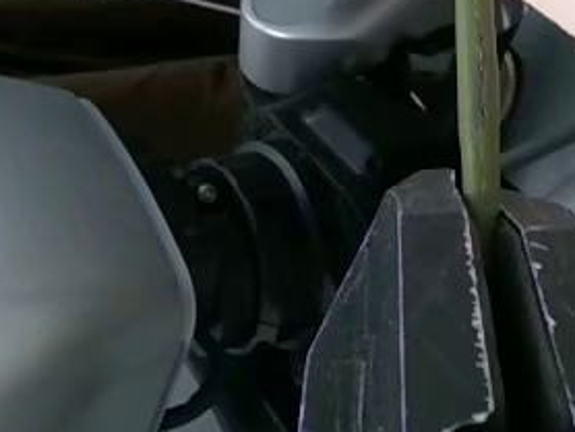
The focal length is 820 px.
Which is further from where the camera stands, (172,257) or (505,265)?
(172,257)

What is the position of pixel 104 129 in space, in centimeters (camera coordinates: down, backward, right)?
(-3.1, -29.4, -6.2)

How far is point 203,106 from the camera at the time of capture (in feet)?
3.005

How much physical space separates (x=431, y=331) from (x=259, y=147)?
0.876 ft

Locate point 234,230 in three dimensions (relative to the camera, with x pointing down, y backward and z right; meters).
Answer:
(0.004, -0.290, -0.017)

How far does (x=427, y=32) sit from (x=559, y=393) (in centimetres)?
36.1

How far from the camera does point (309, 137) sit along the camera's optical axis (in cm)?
33.0

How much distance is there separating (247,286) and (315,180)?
49mm

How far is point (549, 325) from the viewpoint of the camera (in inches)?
2.48

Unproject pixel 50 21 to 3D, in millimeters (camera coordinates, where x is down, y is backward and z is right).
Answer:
(-214, -926, -255)

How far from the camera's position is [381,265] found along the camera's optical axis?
0.240 ft

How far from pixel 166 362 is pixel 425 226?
18.6 centimetres

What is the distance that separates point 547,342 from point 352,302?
1.9cm

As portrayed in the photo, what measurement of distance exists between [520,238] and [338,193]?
23.7cm

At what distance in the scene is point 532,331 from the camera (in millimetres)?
65

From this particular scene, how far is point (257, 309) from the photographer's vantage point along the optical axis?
29.0cm

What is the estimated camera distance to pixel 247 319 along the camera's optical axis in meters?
0.289

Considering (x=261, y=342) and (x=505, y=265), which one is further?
(x=261, y=342)

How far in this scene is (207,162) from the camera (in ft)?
1.041

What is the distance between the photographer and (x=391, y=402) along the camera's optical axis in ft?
0.199
